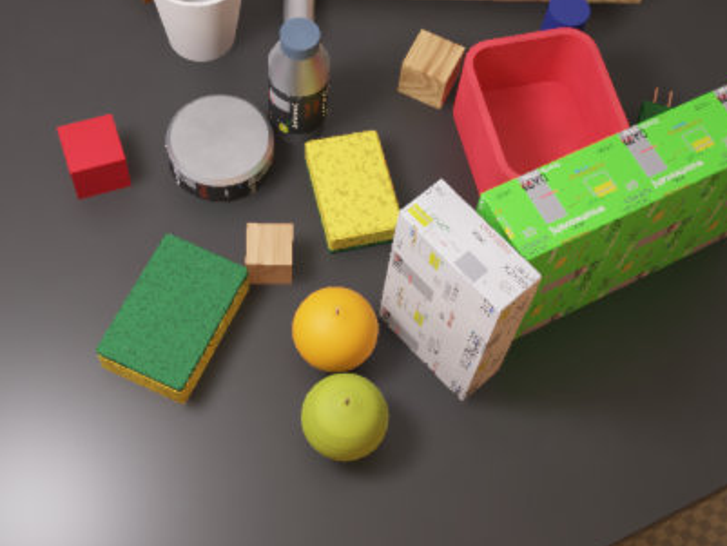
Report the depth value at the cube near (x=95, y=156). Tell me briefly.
About 90.8cm.
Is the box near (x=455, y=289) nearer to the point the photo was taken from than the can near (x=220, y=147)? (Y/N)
Y.
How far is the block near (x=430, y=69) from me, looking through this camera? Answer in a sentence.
The depth is 96.9cm.
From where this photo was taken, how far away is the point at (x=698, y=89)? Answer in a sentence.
It's roughly 102.7cm from the lens.
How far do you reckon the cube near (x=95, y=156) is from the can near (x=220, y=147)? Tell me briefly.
~9.6cm
